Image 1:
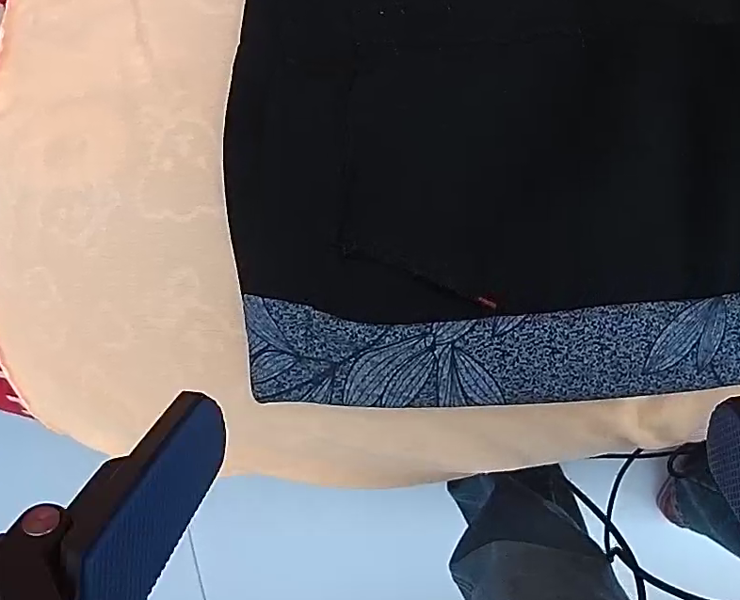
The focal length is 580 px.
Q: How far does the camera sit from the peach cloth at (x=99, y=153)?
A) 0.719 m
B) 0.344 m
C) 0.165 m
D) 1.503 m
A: B
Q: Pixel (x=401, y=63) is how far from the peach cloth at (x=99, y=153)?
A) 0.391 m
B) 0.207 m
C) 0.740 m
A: B
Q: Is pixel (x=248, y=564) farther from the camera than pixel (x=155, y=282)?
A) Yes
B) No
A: A
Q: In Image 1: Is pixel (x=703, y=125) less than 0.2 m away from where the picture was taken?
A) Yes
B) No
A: B
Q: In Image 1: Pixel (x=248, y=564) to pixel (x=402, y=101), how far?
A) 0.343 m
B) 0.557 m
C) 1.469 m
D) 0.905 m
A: D
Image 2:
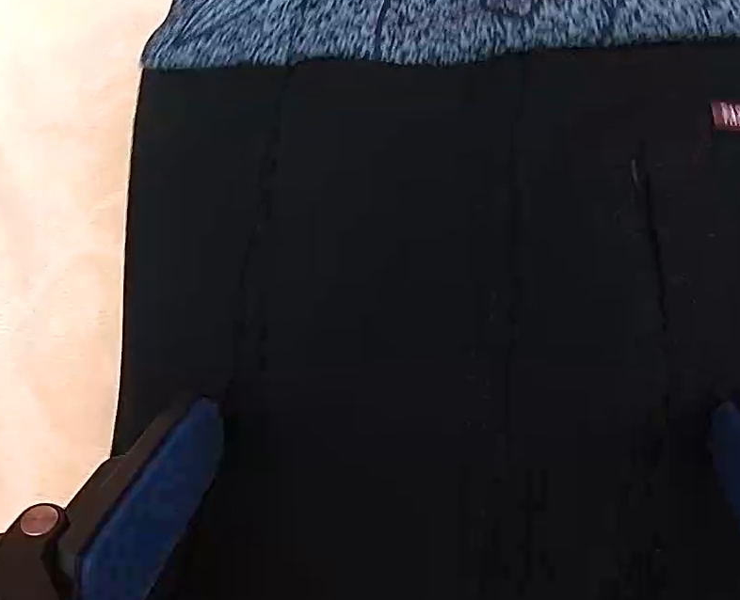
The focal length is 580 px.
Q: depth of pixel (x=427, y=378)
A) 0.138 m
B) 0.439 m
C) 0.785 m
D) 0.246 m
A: A
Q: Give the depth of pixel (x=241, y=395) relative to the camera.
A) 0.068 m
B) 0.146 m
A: B
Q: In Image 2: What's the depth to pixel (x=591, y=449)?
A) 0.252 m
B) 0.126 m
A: B
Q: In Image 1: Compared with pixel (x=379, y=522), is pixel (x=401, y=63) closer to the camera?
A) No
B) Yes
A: B
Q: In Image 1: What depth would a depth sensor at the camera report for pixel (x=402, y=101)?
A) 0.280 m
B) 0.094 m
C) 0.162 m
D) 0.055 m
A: A
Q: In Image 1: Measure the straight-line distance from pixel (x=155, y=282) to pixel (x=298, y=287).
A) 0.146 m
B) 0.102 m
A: B
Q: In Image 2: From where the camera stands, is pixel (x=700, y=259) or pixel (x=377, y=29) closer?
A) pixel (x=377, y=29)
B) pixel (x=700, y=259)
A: B
